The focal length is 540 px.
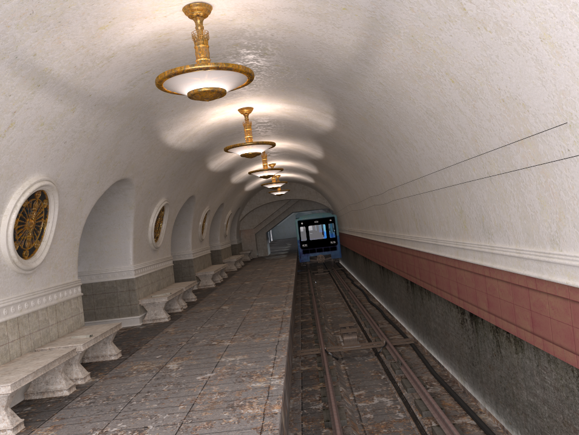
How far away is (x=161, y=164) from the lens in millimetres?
10946

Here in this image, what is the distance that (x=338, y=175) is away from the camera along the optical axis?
56.1 ft

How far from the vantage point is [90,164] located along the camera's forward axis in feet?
25.8

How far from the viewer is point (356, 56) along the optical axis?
6160mm

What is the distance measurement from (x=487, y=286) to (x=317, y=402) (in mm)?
3334

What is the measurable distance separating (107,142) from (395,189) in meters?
5.39

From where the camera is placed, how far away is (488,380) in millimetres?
6914

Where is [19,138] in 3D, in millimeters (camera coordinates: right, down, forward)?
(-2916, -854, 5799)

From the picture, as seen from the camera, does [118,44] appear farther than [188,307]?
No

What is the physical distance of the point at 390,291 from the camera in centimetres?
1431

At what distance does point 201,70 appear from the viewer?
507 cm

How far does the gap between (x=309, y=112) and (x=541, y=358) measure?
6.37 meters

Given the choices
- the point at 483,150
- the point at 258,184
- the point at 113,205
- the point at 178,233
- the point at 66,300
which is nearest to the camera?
the point at 483,150

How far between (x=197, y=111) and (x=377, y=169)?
383cm

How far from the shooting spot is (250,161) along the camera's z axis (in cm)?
1801

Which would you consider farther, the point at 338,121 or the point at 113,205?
the point at 113,205

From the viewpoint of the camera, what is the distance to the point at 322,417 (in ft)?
24.7

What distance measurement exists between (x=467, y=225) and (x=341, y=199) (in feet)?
49.3

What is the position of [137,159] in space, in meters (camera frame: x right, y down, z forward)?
(-2.69, -1.03, 9.53)

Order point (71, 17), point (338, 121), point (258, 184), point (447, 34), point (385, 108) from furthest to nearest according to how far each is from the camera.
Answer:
point (258, 184), point (338, 121), point (385, 108), point (71, 17), point (447, 34)

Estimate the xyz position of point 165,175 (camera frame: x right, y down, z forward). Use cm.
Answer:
(-270, -92, 1178)

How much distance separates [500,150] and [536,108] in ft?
3.30

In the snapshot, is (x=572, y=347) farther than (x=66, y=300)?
No
